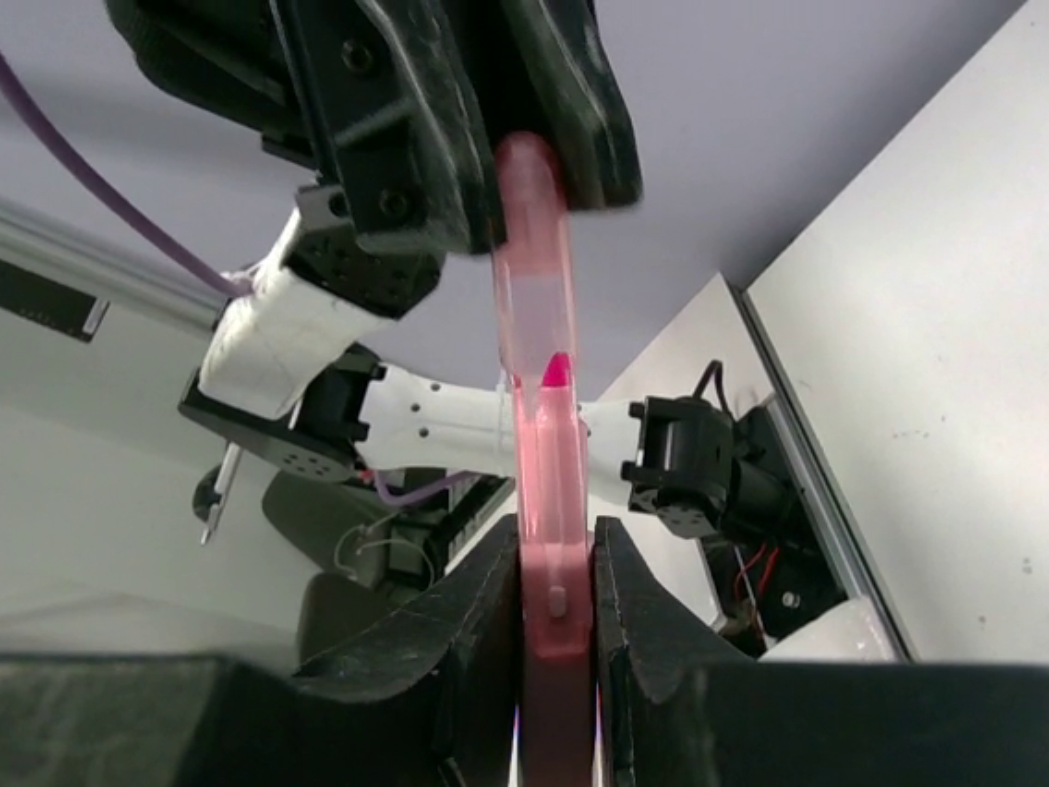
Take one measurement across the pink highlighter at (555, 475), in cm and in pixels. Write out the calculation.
Real span: about 1.1 cm
Endpoints: (517, 478), (585, 474)
Span in the image = sqrt((585 - 517)^2 + (478 - 474)^2) = 68 px
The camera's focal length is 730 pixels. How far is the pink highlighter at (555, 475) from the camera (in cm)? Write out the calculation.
Distance = focal length * real span / span in the image = 730 * 1.1 / 68 = 11.8 cm
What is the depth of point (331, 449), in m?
0.480
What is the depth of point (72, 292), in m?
0.802
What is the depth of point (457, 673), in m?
0.073
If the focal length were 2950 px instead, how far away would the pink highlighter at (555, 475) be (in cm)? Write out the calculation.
Distance = focal length * real span / span in the image = 2950 * 1.1 / 68 = 47.7 cm
